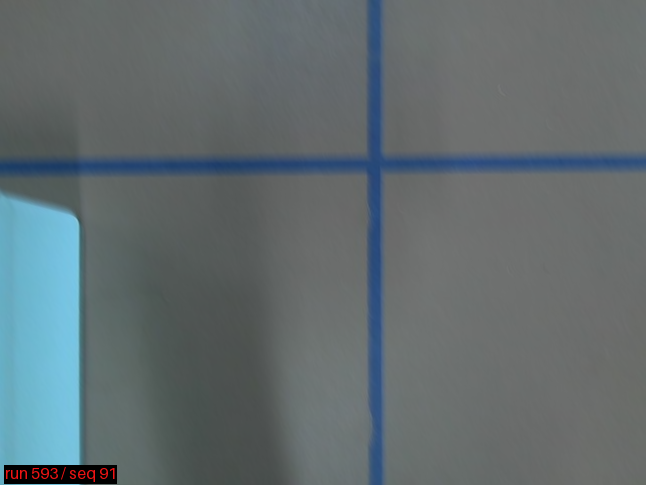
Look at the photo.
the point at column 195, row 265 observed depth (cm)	34.5
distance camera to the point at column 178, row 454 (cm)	34.9
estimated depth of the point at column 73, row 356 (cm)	33.3
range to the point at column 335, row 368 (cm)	34.8
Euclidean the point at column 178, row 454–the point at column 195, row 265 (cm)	14.3
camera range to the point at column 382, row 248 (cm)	34.5
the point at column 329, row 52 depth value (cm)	34.0
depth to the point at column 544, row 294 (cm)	34.6
